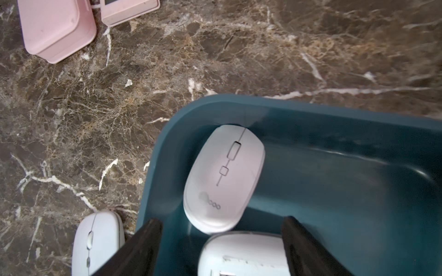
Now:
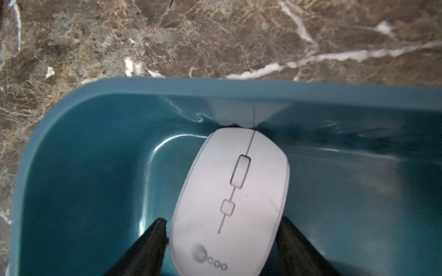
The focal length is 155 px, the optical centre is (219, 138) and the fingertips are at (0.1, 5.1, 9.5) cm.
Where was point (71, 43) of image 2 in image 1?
[148, 64]
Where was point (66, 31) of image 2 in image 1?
[145, 56]
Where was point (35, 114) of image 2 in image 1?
[112, 112]
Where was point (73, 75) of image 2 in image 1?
[147, 87]
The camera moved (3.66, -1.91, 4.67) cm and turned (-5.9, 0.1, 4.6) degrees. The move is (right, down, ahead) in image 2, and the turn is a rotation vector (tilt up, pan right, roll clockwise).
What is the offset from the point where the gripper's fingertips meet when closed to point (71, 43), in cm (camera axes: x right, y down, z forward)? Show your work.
In image 1: (148, 64)
Lens distortion: small
Corrected for the turn = (148, 64) rotated by (5.9, -0.1, -4.6) degrees = (137, 50)
Disparity in x = 137 − 71 = 66 px
Pixels from centre = 137 − 219 = -82 px
Depth = (focal length × move right − pixels from centre × move ahead) ÷ disparity = (155 × 3.66 − (-82) × 4.67) ÷ 66 = (567.3 − (-382.94)) ÷ 66 = 950.24 ÷ 66 = 14.4 cm
Right of the camera ≈ -13.8 cm
Down from the camera ≈ -8.3 cm
Offset = (right, down, depth) − fingertips = (-13.8, -8.3, 14.4) − (0.1, 5.1, 9.5) = (-13.9, -13.4, 4.9) cm
If I closed now, would that point be between the fingertips? no
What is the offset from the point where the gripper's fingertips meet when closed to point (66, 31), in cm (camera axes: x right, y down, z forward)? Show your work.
In image 1: (145, 56)
Lens distortion: small
Corrected for the turn = (145, 56) rotated by (5.9, -0.1, -4.6) degrees = (133, 41)
Disparity in x = 133 − 66 = 67 px
Pixels from centre = 133 − 219 = -86 px
Depth = (focal length × move right − pixels from centre × move ahead) ÷ disparity = (155 × 3.66 − (-86) × 4.67) ÷ 67 = (567.3 − (-401.62)) ÷ 67 = 968.92 ÷ 67 = 14.5 cm
Right of the camera ≈ -14.4 cm
Down from the camera ≈ -9.4 cm
Offset = (right, down, depth) − fingertips = (-14.4, -9.4, 14.5) − (0.1, 5.1, 9.5) = (-14.5, -14.5, 5.0) cm
If I closed now, would that point be between the fingertips? no
